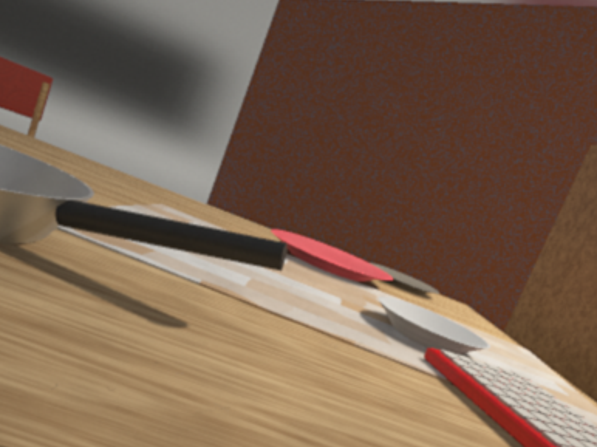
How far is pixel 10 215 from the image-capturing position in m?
0.376

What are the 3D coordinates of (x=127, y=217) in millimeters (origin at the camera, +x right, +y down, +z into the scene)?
(-126, -3, 398)

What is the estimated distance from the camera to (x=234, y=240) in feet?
1.269

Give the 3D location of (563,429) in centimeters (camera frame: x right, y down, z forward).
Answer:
(21.4, 16.5, 39.3)

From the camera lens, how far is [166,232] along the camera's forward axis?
15.42 inches

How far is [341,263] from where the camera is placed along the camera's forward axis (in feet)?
3.201

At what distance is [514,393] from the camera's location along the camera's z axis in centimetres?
44.6

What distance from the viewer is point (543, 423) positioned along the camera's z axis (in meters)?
0.390

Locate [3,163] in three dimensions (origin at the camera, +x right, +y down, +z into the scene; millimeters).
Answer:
(-284, -56, 533)

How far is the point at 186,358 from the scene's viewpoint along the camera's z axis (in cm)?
31.6

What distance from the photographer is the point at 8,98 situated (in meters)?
2.216

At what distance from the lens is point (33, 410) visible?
0.211m
